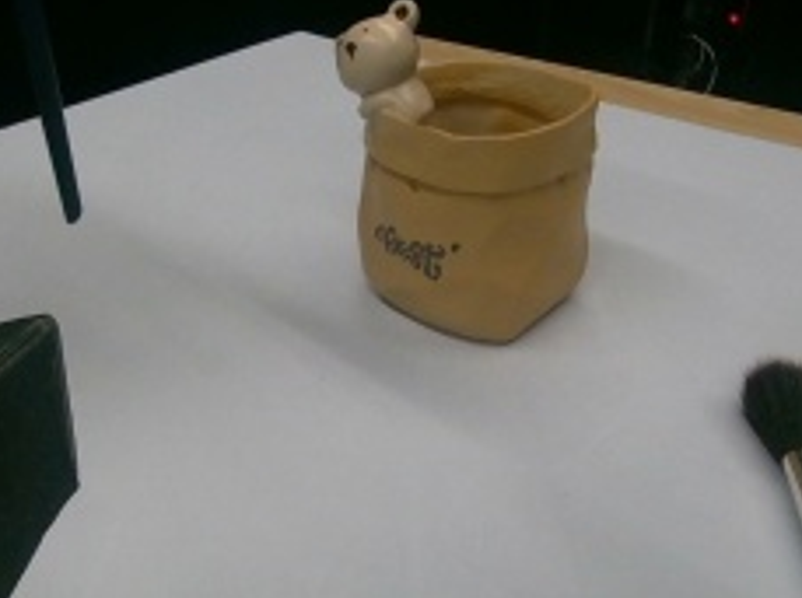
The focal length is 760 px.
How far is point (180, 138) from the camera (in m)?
0.448
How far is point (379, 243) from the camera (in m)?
0.270
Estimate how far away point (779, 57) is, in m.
1.608
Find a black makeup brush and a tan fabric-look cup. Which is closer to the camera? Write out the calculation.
Black makeup brush: at (786, 393), depth ~ 21.1 cm
Tan fabric-look cup: at (471, 218), depth ~ 23.9 cm
Comparison: 21.1 < 23.9
Closer: black makeup brush
